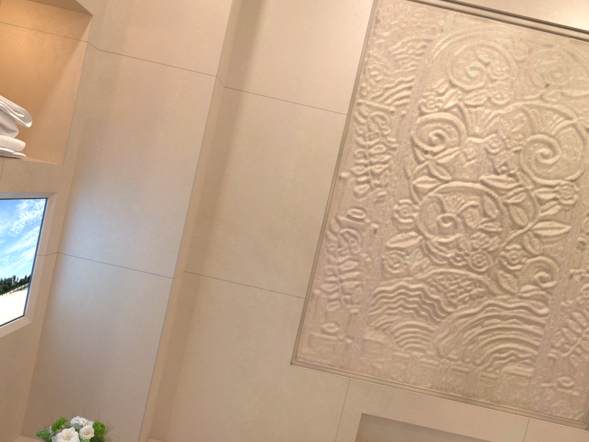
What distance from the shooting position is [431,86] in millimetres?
1738

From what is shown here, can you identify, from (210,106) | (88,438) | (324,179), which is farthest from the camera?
(324,179)

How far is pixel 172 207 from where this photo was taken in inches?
62.4

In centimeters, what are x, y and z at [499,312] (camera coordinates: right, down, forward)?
(72, 32, 178)

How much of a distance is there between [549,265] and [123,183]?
1450 millimetres

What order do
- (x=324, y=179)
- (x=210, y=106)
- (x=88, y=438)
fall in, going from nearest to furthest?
(x=88, y=438) → (x=210, y=106) → (x=324, y=179)

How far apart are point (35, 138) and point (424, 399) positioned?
151cm

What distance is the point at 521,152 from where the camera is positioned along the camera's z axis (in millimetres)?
1751

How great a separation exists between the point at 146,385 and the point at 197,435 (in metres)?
0.31

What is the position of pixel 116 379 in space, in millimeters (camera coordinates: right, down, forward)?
(-564, 502, 1615)

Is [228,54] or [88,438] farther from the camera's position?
[228,54]

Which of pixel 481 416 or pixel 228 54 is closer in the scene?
pixel 228 54

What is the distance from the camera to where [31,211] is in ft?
4.65

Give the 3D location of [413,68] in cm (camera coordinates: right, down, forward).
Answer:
(41, -52, 173)

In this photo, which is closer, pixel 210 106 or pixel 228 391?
pixel 210 106

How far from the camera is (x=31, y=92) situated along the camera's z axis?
1.49 meters

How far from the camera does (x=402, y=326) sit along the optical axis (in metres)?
1.78

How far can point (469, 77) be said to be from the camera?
5.69 ft

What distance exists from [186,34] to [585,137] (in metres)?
1.37

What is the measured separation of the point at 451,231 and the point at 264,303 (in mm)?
693

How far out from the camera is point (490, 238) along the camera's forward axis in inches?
69.6

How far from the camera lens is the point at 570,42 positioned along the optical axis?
1.73m

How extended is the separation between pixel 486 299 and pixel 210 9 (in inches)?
52.2
